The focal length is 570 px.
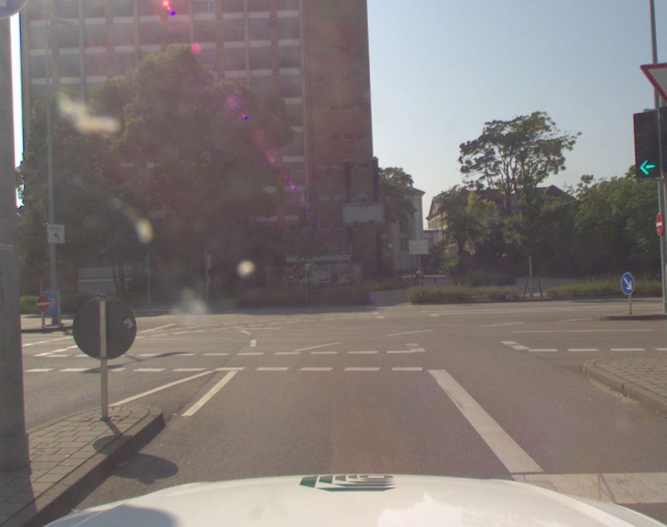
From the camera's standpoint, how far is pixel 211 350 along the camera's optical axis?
11730 mm

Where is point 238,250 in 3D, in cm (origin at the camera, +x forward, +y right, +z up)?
(4356, -726, 96)

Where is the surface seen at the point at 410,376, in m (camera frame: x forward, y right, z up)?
(7.74, 1.04, -1.52)

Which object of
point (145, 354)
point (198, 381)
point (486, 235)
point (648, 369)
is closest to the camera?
point (648, 369)

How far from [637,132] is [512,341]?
506 cm

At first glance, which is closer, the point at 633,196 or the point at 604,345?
the point at 604,345

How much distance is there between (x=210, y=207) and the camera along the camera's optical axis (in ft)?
144

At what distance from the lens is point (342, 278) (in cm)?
4149

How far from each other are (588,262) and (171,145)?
3309cm

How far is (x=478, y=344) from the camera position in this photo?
11.1m

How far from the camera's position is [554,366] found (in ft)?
26.7

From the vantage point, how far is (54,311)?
21.9 m

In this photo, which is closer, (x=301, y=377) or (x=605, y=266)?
(x=301, y=377)

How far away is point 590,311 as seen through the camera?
19653mm

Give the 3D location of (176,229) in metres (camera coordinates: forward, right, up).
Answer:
(41.96, -11.52, 2.48)

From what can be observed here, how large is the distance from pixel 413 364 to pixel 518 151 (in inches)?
1982

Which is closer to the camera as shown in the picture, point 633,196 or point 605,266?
point 633,196

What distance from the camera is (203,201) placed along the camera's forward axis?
42.5 meters

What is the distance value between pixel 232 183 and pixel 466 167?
2541 cm

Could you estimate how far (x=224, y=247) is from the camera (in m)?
43.6

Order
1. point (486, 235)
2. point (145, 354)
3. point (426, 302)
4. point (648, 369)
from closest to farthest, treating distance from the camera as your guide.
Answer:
point (648, 369) < point (145, 354) < point (426, 302) < point (486, 235)

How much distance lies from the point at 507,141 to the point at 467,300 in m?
32.9

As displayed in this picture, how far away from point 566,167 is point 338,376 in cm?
6208
